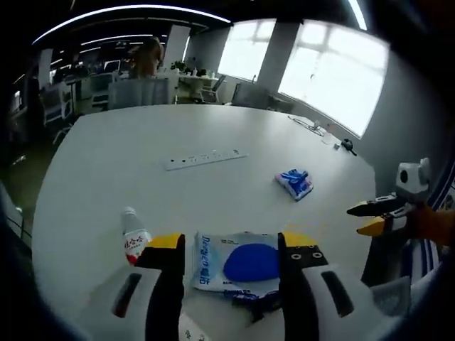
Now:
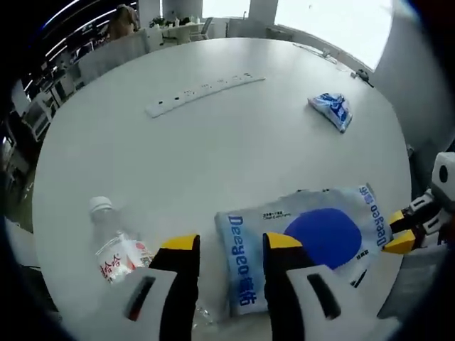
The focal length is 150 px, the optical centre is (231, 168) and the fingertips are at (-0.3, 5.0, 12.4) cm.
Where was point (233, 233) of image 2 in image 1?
[203, 244]
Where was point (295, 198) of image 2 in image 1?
[242, 235]
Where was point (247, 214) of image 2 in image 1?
[212, 238]
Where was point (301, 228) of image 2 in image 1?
[240, 252]
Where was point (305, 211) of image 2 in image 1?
[247, 243]
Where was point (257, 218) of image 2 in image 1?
[217, 241]
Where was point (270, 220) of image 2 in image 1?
[225, 244]
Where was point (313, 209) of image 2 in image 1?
[252, 243]
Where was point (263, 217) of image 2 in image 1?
[221, 241]
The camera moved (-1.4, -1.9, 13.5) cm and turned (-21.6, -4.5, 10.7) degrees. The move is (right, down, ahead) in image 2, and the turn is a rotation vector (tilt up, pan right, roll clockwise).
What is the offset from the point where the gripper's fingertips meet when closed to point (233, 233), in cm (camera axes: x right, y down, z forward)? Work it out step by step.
Same point in image 1: (203, 244)
Lens distortion: too large to triangulate
Depth ≈ 12.7 cm
Right of the camera ≈ 0.2 cm
Down from the camera ≈ 5.8 cm
Offset = (right, down, depth) - fingertips = (0.2, 5.8, 12.7) - (-0.3, 5.0, 12.4) = (0.5, 0.8, 0.3) cm
Between the fingers? yes
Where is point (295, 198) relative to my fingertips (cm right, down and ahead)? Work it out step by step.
Same point in image 1: (242, 235)
Lens distortion: too large to triangulate
Depth ≈ 15.5 cm
Right of the camera ≈ 7.2 cm
Down from the camera ≈ 3.3 cm
Offset = (right, down, depth) - fingertips = (7.2, 3.3, 15.5) - (-0.3, 5.0, 12.4) = (7.5, -1.7, 3.1) cm
Between the fingers? no
